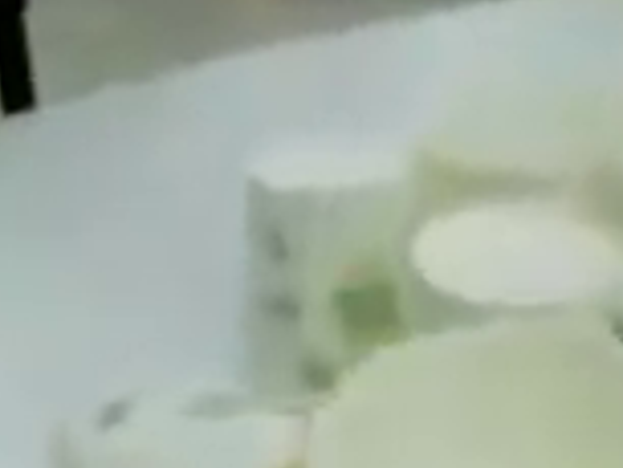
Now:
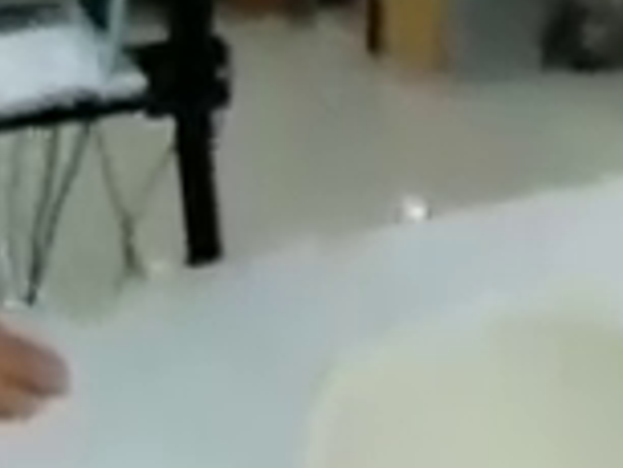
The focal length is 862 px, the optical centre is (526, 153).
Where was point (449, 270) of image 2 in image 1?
[271, 99]
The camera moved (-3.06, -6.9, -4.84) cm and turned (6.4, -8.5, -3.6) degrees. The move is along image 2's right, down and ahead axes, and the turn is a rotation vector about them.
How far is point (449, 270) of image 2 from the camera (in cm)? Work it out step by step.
In image 1: (271, 99)
Lens distortion: too large to triangulate
Depth by eye: about 64.8 cm
